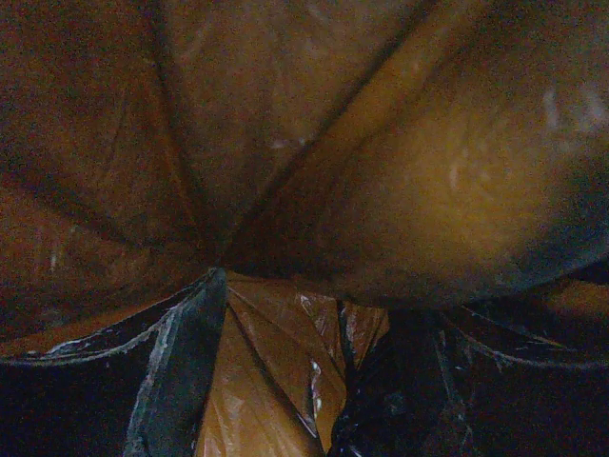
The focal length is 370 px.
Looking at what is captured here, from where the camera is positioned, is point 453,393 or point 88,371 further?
point 453,393

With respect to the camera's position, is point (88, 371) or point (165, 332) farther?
point (165, 332)

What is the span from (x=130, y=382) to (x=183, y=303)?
35 mm

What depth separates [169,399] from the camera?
0.090 metres

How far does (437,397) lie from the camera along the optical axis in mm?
92

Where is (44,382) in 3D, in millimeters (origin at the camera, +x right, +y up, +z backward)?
(-35, -20, -48)

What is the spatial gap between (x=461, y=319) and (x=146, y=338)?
2.93 inches

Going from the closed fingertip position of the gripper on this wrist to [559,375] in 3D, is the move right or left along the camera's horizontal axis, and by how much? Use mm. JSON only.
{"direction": "right", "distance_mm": 34}

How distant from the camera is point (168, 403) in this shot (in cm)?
8.9

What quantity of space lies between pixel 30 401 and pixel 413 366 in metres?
0.095

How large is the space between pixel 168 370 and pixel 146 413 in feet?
0.042

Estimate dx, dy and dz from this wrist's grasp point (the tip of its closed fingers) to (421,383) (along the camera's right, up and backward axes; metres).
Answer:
(0.033, -0.024, 0.044)

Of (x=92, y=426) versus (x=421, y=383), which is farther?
(x=421, y=383)

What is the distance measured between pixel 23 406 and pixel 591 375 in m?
0.072

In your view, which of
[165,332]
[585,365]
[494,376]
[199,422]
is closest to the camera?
[585,365]

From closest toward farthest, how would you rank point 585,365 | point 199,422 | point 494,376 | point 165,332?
point 585,365, point 494,376, point 165,332, point 199,422

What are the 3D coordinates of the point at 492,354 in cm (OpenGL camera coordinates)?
(3.3, -2.2, -6.6)

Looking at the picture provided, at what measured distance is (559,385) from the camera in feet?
0.158

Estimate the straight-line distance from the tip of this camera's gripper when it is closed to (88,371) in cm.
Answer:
9.8

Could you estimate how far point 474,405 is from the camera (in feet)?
0.233

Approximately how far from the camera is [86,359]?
60 mm

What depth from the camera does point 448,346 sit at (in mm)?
85

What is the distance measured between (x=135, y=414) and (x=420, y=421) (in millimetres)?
76

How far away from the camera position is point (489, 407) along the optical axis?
2.58 inches

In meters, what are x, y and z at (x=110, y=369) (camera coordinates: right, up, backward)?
(-0.034, -0.024, -0.064)

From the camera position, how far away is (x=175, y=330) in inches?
3.70
